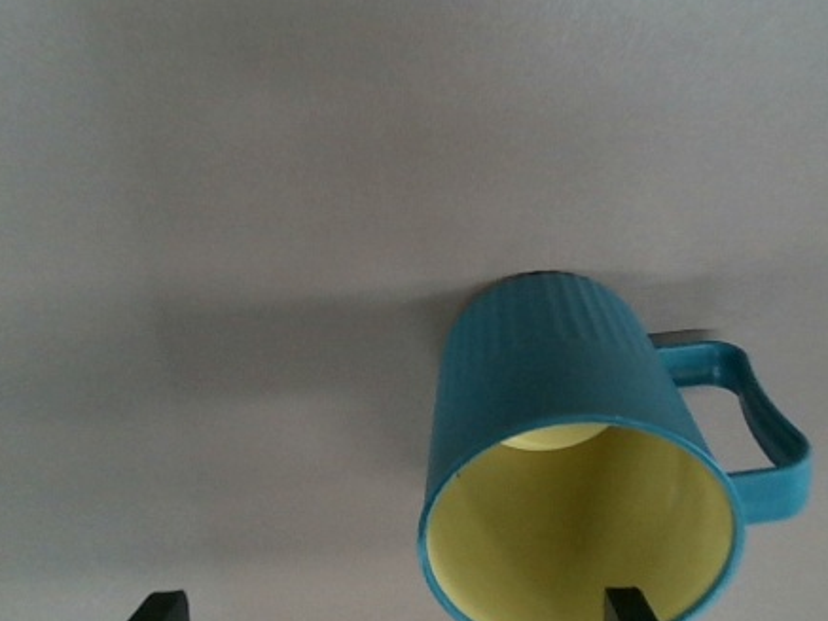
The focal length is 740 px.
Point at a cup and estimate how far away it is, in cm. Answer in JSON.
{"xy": [575, 485], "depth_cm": 26.3}
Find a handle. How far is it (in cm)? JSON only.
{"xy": [772, 493], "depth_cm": 19.1}
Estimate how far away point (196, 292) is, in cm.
26.1
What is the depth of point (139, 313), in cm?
26.5
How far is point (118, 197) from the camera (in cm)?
24.5
